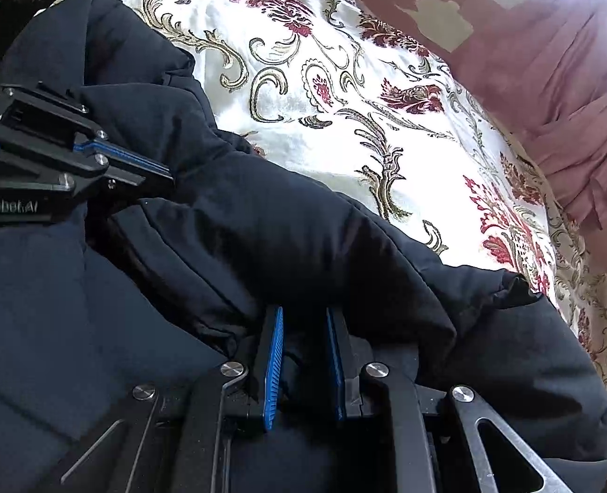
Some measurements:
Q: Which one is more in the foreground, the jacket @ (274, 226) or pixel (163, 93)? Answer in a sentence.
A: Between the jacket @ (274, 226) and pixel (163, 93), the one that comes first in depth is the jacket @ (274, 226).
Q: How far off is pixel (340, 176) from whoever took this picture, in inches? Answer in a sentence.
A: Pixel (340, 176) appears at a camera distance of 6.9 in.
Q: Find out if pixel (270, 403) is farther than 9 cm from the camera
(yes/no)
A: No.
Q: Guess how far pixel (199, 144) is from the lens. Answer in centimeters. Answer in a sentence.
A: Measured from the camera, pixel (199, 144) is 14.1 cm away.
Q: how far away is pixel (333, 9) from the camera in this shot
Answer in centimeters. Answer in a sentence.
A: Pixel (333, 9) has a depth from the camera of 50.0 cm.
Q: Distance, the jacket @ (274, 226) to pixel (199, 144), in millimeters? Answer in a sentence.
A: The 3D distance between the jacket @ (274, 226) and pixel (199, 144) comes to 70 mm.
